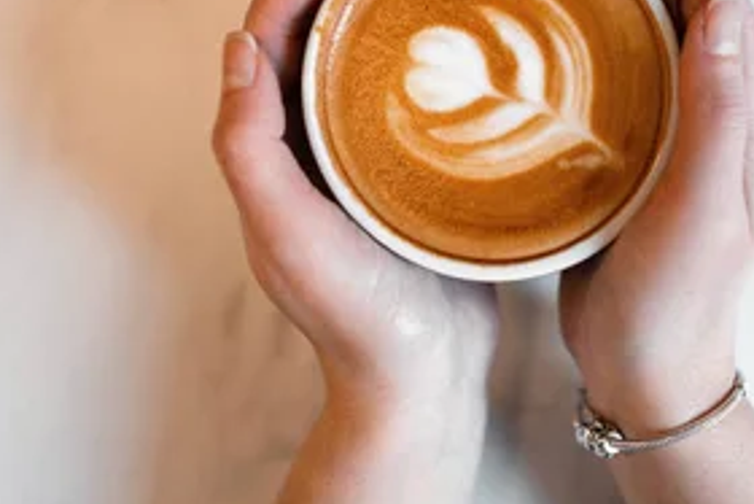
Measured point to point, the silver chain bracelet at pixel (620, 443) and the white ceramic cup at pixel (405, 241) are 9.3 cm apart.
